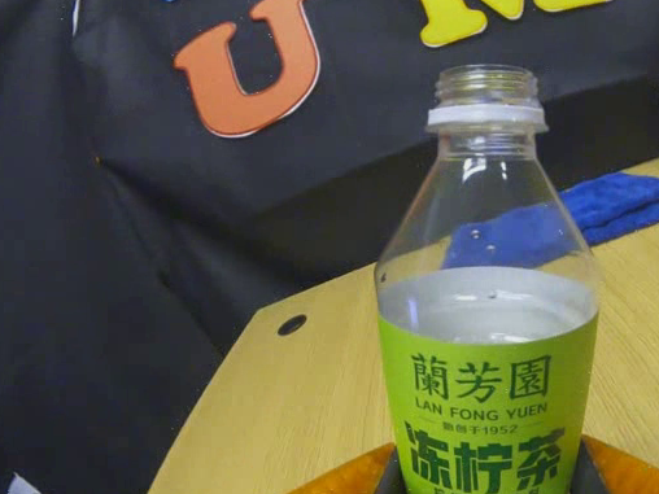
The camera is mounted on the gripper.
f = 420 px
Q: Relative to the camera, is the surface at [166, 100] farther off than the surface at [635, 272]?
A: yep
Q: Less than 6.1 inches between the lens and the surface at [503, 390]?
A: yep
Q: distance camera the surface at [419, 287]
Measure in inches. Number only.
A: 3.5
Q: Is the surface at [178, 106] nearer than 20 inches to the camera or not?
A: nope
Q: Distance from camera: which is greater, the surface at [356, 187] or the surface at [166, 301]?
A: surface at [166, 301]
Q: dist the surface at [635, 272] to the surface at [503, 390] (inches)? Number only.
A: 13.2
